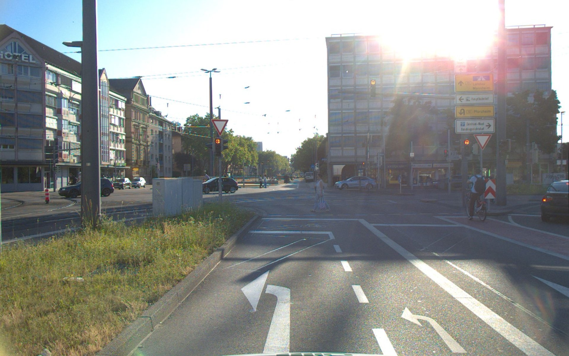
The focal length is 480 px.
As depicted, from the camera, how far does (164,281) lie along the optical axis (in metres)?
6.19

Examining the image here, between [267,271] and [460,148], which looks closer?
[267,271]

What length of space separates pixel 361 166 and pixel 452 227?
4950 cm

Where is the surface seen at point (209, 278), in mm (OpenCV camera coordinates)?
(-1205, 1490, 7236)

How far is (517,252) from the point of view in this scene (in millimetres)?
10030

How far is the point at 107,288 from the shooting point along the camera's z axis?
6.08 meters

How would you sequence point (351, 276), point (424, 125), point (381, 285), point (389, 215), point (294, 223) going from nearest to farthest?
point (381, 285) < point (351, 276) < point (294, 223) < point (389, 215) < point (424, 125)

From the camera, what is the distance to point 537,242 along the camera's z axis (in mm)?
11442

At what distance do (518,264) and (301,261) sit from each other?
3.92 m

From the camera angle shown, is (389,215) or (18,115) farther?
(18,115)

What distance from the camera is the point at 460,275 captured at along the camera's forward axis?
756 cm

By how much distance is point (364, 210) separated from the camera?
21.4m

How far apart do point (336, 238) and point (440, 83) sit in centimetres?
5699

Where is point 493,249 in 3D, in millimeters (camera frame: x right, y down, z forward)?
(4463, 1536, 10442)

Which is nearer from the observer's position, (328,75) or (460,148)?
(460,148)

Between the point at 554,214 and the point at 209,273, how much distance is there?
1331 cm

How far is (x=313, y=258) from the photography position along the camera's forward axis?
9.08 meters

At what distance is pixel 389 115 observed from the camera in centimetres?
5970

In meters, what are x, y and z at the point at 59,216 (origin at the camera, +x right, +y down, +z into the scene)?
(-9.38, 1.60, 19.53)

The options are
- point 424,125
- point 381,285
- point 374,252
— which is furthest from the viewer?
point 424,125

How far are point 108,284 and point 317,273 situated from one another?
123 inches

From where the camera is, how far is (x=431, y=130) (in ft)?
189

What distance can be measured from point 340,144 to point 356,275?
5869 cm
